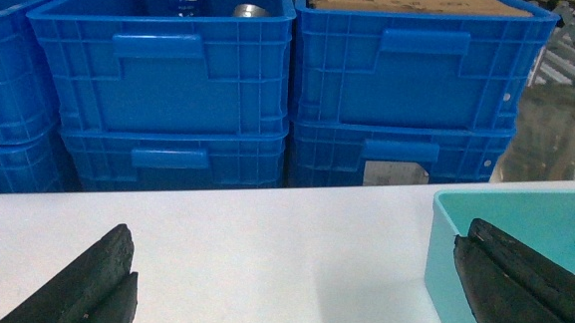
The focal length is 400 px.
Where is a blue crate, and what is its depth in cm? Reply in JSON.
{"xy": [138, 69], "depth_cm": 49.4}
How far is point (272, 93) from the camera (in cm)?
51.6
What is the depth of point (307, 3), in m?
0.56
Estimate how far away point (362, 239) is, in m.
0.45
